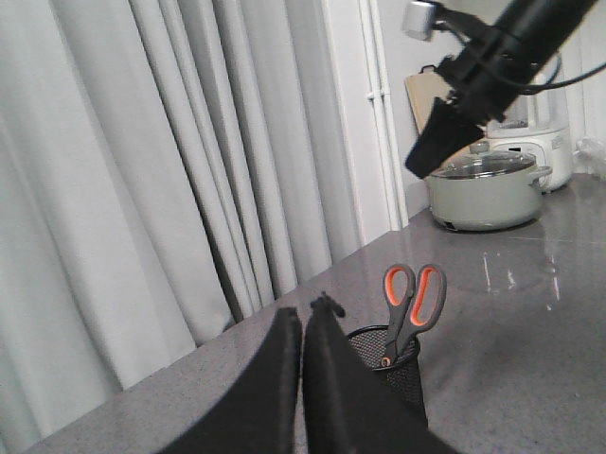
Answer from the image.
Prompt: Compute the depth of point column 510, row 233 in camera coordinates. In mm, please. No need to be exact.
Response: 1032 mm

Prompt: Point column 396, row 140 further away than point column 367, row 409?
Response: yes

Prompt: I'd like to know the distance between point column 367, row 409 and point column 242, row 139. In mm, please. No need to be exact.
Response: 843 mm

Prompt: Please estimate how far point column 396, row 140 lies from point column 510, row 233. In mm, please. No need to be exact.
Response: 353 mm

Prompt: What's the spatial distance between point column 70, row 300 and point column 151, row 166? In mm, please. No need to be exact.
Response: 228 mm

